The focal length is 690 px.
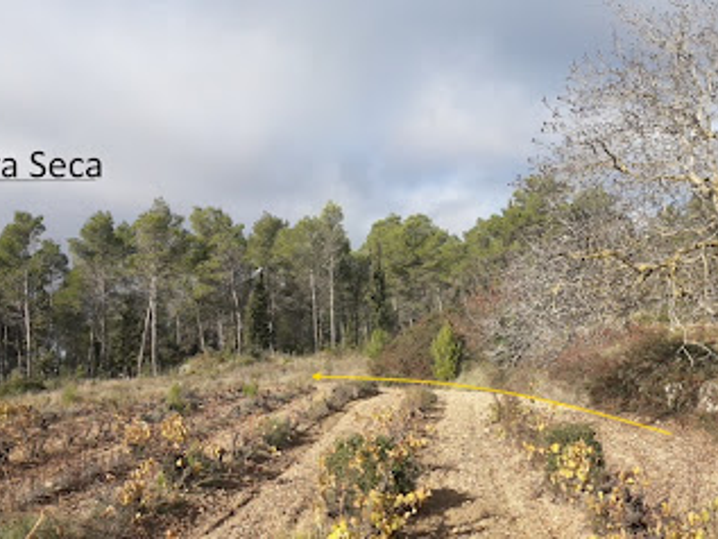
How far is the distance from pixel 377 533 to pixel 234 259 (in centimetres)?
3617

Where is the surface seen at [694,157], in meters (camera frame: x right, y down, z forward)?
(4.66, -1.56, 9.05)

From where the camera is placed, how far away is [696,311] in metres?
9.26

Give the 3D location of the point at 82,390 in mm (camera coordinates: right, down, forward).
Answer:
(-8043, 3597, 21845)

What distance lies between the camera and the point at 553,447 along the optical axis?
6978 millimetres

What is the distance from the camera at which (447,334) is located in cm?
1985

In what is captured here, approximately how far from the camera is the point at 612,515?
5.40 meters

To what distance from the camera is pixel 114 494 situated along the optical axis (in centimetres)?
747

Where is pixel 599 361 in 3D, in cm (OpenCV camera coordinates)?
(459, 176, 1267)

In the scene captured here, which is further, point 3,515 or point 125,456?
point 125,456

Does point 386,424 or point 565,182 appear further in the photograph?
point 386,424

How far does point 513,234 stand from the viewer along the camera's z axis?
2507cm

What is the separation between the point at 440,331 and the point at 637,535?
1550 centimetres

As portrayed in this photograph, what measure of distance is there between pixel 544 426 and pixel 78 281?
36.1 m

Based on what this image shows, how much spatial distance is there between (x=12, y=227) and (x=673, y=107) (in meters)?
35.3

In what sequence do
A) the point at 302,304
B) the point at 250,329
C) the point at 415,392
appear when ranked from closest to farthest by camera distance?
the point at 415,392 → the point at 250,329 → the point at 302,304

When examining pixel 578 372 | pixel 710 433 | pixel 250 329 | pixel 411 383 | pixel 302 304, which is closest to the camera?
pixel 710 433

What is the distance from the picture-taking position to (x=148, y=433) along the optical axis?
429 inches

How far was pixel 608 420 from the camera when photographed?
1152cm

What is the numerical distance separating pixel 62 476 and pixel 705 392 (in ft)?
29.4

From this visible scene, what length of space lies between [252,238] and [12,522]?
36.1m

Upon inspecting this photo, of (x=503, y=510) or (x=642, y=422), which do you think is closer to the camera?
(x=503, y=510)

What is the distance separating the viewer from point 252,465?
31.4ft
